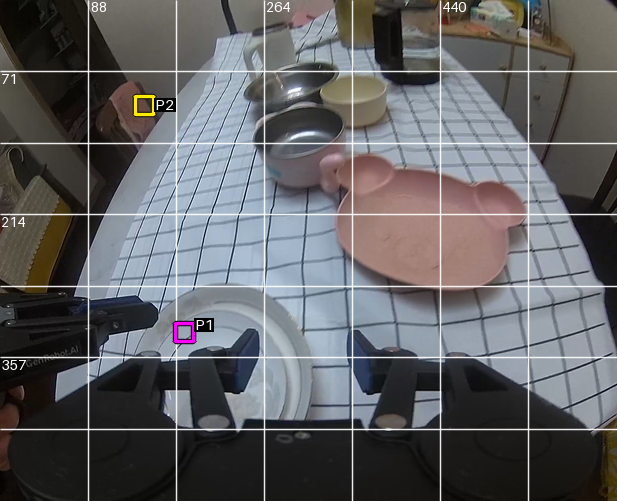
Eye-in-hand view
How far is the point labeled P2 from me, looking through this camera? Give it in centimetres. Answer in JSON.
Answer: {"answer_cm": 107.6}
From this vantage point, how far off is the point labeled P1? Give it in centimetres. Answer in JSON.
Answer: {"answer_cm": 29.9}
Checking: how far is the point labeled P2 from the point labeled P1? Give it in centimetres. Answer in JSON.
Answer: {"answer_cm": 122.5}
